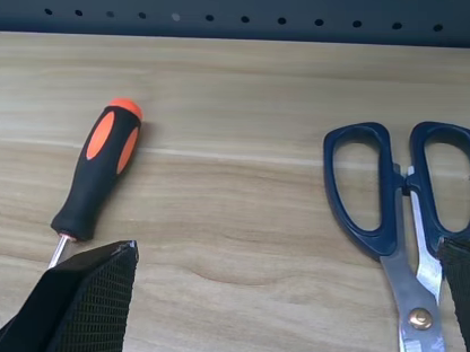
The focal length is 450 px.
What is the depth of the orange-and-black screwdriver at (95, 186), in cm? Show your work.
Physical span ≈ 2.2 cm
Opposite edges: (74, 176), (108, 193)
Span in the image = √((108 - 74)² + (193 - 176)²) = 38 px
Distance from the camera = focal length · physical span / span in the image = 450 · 2.2 / 38 = 26.1 cm
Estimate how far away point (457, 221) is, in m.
0.223
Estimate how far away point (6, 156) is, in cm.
28.2
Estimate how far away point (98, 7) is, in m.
0.314
